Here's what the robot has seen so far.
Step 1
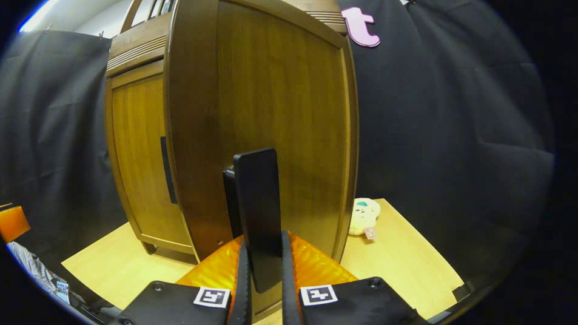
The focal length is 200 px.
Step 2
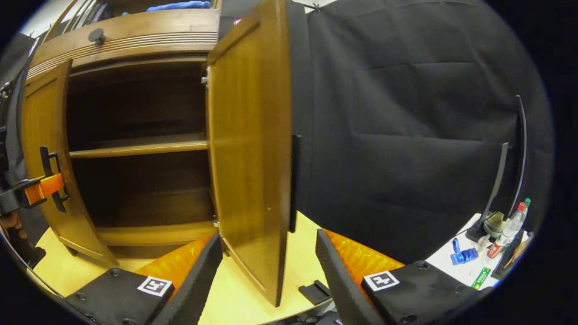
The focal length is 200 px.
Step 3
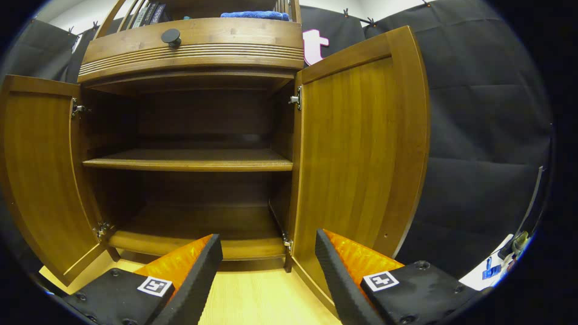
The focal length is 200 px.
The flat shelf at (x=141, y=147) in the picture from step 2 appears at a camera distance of 346 millimeters.
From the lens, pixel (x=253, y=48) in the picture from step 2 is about 183 millimeters away.
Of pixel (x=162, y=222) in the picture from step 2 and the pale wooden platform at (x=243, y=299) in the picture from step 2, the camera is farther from pixel (x=162, y=222) in the picture from step 2.
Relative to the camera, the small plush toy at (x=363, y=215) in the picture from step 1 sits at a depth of 706 millimeters.
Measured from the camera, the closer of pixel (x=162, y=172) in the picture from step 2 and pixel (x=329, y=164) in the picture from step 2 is pixel (x=162, y=172) in the picture from step 2.
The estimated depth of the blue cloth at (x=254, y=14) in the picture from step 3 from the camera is 358 millimeters.
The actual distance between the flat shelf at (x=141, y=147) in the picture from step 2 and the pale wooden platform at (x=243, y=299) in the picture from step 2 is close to 496 millimeters.
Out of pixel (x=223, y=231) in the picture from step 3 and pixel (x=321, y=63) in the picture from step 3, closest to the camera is pixel (x=321, y=63) in the picture from step 3.
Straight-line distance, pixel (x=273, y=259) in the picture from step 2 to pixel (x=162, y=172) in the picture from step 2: 719 millimeters.
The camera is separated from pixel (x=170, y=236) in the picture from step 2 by 456 millimeters.
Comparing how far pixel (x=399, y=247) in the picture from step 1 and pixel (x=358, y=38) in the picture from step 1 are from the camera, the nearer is pixel (x=399, y=247) in the picture from step 1.
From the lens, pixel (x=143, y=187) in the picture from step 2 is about 675 millimeters away.
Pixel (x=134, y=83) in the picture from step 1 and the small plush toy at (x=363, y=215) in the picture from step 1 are 877 millimeters apart.
